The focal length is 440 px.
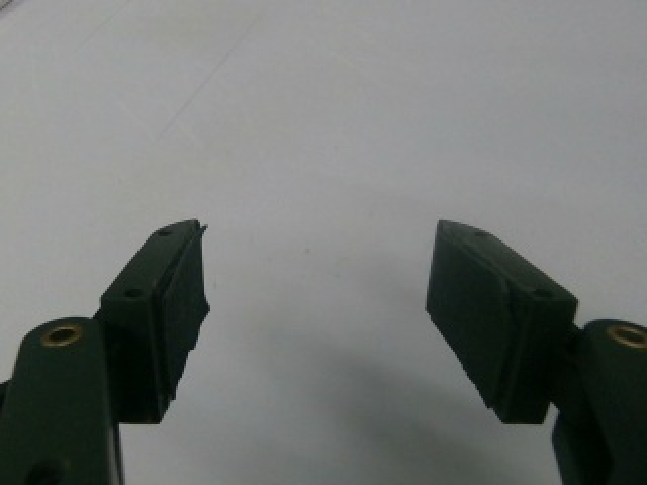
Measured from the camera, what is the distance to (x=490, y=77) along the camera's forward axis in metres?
0.199

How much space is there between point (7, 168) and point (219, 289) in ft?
0.502

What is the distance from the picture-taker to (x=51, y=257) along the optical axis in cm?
17.3

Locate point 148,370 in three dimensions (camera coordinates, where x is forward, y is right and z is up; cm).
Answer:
(6.9, -2.9, -2.1)

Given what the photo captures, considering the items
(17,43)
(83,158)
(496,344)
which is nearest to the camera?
(496,344)

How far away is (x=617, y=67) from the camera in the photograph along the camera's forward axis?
0.192 metres

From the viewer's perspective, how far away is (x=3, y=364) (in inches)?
5.77

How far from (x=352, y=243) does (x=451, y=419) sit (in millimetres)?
64

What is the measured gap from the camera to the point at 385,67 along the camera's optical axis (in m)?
0.214

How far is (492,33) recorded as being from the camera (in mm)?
217

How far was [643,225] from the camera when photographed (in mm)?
148

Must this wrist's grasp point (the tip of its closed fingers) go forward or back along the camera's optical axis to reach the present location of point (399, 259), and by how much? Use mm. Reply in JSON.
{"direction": "forward", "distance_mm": 39}

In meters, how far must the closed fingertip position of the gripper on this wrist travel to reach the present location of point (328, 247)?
0.045

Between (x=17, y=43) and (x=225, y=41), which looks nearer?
(x=225, y=41)

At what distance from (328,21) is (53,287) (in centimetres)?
19.8

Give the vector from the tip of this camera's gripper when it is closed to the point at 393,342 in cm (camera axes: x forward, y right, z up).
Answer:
(2.2, 2.3, -2.4)

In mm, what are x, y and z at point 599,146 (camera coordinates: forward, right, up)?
(169, 100, 35)

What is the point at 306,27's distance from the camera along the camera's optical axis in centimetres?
24.7

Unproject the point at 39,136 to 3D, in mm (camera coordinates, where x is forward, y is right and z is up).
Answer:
(227, -156, 58)

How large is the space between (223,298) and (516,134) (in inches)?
5.05

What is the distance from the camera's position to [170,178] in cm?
19.1

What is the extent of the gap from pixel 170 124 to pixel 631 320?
199mm

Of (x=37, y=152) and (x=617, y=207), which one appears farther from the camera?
(x=37, y=152)

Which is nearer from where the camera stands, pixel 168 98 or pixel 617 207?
pixel 617 207

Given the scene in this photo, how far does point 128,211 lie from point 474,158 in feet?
0.468

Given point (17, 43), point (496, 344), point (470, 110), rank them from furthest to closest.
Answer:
point (17, 43) → point (470, 110) → point (496, 344)

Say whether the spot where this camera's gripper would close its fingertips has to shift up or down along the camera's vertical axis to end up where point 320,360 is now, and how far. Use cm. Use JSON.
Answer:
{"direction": "down", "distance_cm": 2.9}
